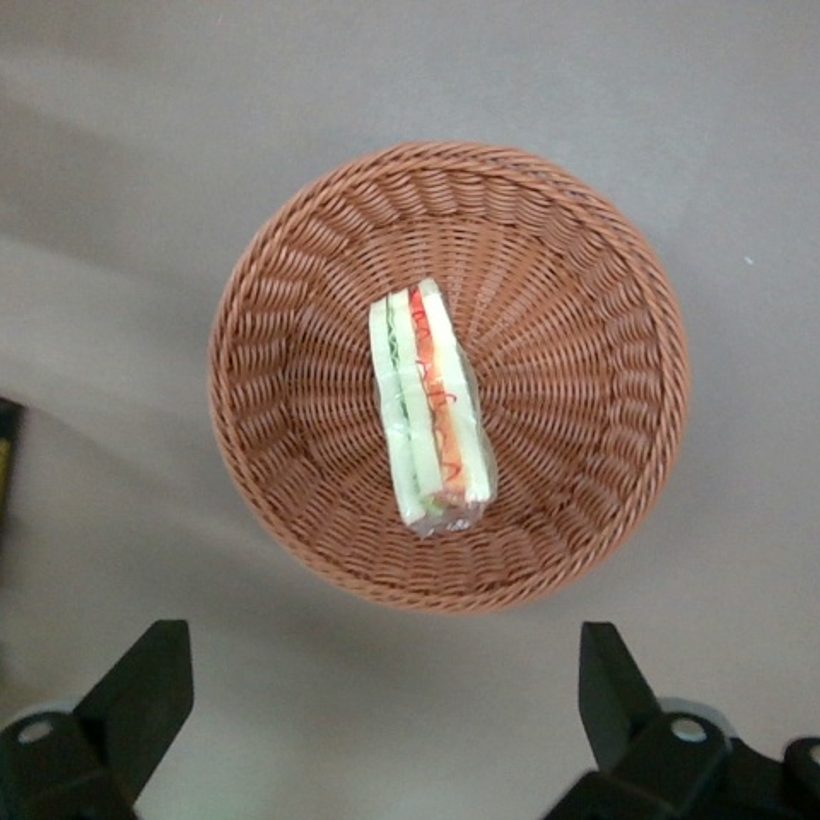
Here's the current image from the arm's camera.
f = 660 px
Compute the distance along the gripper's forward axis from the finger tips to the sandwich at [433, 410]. 0.210 m
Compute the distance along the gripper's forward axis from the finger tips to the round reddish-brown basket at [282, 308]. 0.286 m
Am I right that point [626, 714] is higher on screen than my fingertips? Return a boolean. false
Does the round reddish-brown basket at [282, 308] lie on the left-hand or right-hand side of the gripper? left
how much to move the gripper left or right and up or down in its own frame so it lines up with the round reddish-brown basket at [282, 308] 0.089 m to the left and 0.078 m up
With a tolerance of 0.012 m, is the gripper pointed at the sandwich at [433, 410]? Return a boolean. false
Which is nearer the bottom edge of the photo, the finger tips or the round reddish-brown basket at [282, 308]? the finger tips
